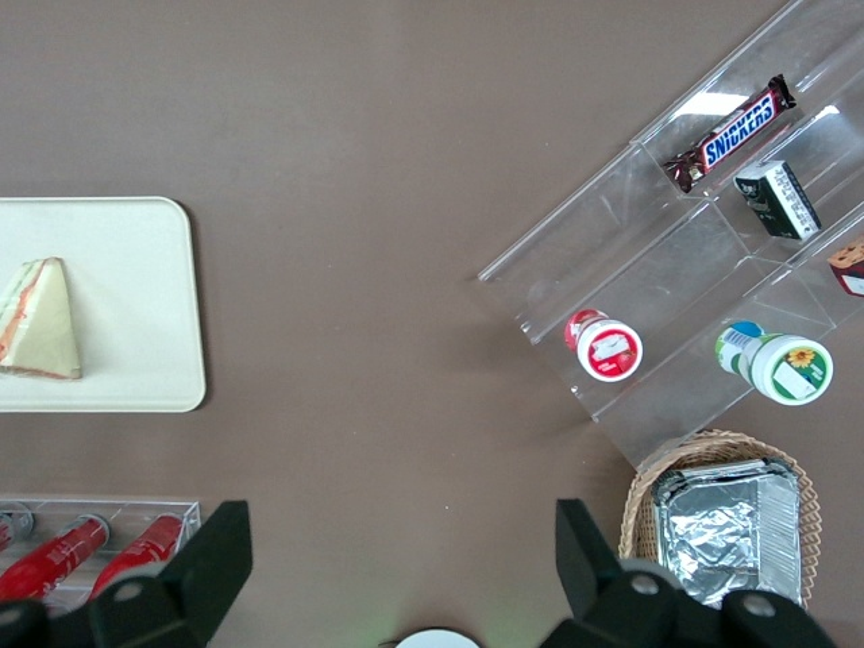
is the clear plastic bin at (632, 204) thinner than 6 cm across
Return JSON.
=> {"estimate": false}
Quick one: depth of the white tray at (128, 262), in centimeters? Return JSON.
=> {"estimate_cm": 60.7}
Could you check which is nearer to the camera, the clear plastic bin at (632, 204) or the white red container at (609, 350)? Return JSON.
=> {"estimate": "white red container"}
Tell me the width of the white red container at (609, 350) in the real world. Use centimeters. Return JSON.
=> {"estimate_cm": 4.9}
